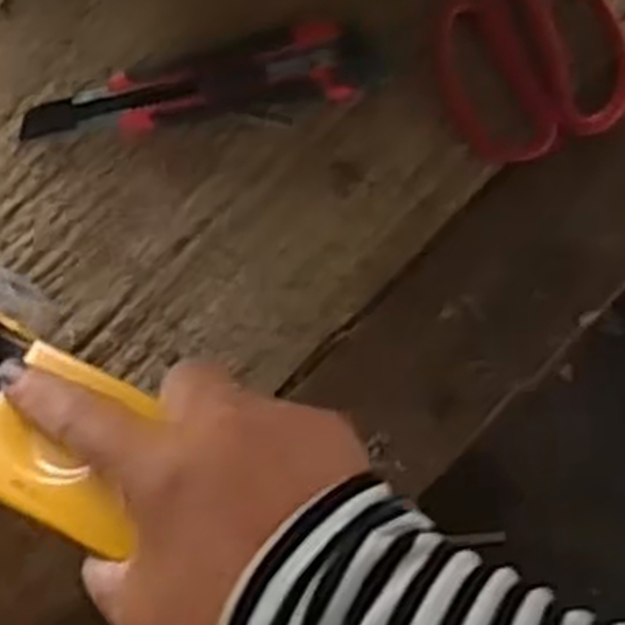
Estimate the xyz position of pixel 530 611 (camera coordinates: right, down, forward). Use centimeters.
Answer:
(6.6, 9.0, 36.1)

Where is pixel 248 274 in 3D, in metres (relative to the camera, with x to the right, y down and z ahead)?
(-0.033, -0.020, 0.606)

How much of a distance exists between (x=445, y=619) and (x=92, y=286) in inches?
11.97

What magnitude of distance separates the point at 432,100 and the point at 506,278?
0.335 ft

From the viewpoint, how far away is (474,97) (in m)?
0.599

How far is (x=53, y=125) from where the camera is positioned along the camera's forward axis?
59.4 cm

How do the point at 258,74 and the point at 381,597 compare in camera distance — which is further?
the point at 258,74

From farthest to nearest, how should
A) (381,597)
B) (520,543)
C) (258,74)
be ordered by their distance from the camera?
(520,543)
(258,74)
(381,597)

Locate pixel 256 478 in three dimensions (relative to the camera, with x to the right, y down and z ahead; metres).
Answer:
(-0.018, 0.052, 0.376)

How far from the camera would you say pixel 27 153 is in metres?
0.595

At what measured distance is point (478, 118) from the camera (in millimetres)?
600

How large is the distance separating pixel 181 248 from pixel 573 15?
0.785 ft

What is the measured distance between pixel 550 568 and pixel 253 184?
75.6 cm

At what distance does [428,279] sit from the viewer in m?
0.619

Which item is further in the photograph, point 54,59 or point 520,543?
point 520,543

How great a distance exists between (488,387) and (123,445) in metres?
0.279

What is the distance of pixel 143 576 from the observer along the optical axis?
1.258ft

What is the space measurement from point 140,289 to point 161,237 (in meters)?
0.029

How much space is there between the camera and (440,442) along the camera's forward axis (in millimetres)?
621

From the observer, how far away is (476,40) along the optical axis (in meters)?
0.596

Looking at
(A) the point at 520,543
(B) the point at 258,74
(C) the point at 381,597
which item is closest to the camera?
(C) the point at 381,597

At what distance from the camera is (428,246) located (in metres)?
0.615

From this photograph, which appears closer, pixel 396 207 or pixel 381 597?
pixel 381 597
